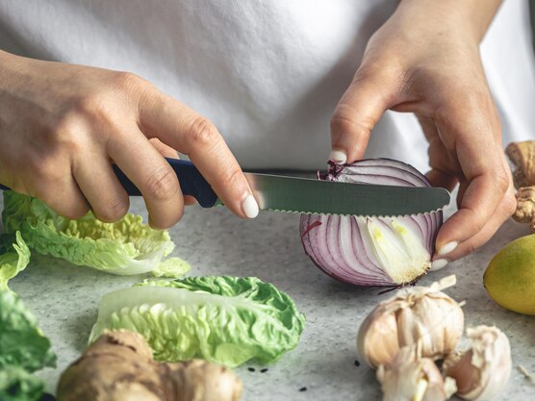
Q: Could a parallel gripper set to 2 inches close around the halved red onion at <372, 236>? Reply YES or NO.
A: NO
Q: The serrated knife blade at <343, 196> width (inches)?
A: 0.7
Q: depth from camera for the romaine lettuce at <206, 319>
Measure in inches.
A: 26.8
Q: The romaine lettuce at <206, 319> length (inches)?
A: 4.3
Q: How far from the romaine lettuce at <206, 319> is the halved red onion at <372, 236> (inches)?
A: 4.6
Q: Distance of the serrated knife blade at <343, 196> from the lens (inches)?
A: 28.5
